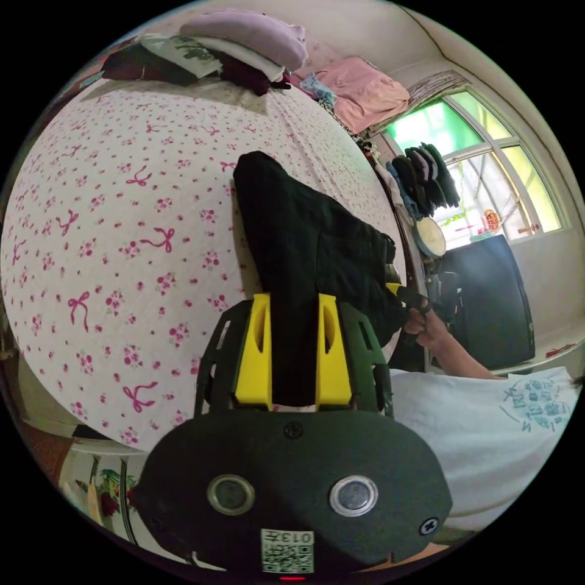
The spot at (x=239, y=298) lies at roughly 18.5 centimetres from the camera.
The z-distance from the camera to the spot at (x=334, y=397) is 6.2 centimetres.
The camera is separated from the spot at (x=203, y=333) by 15.3 centimetres.
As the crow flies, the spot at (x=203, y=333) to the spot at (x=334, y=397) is 14.0 centimetres.
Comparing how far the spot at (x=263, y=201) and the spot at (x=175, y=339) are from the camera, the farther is the spot at (x=263, y=201).
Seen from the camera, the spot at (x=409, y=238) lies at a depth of 86.9 centimetres.
